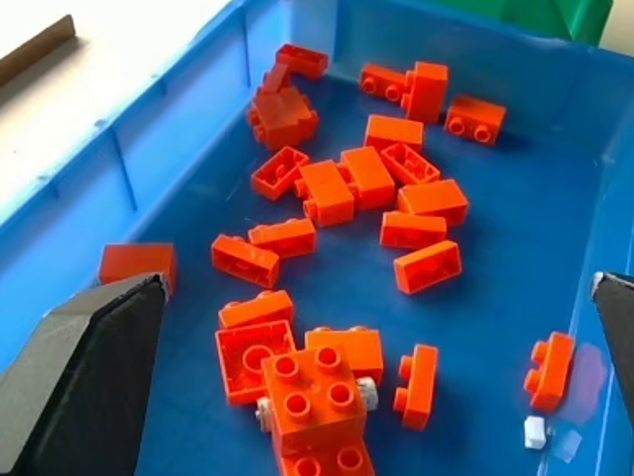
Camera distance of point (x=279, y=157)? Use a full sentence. Looking through the camera, point (x=279, y=157) is about 32.6 centimeters away.
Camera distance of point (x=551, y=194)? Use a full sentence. The range from the camera to point (x=551, y=194) is 33.3 centimeters.
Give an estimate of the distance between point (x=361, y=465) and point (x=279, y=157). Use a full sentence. The distance from point (x=361, y=465) to point (x=279, y=157) is 16.6 centimeters.
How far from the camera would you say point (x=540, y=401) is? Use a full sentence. From where the picture was taken, point (x=540, y=401) is about 24.1 centimeters away.
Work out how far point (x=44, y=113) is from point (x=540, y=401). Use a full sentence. The straight-line distance between point (x=44, y=113) and point (x=540, y=401) is 29.3 centimeters.
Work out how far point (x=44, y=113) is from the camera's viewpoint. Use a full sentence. Point (x=44, y=113) has a depth from the camera of 35.8 centimeters.
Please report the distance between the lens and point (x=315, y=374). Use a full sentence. The z-distance from the camera to point (x=315, y=374) is 22.1 centimeters.
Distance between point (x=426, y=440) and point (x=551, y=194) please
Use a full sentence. distance from point (x=426, y=440) to point (x=551, y=194) is roughly 15.9 centimeters
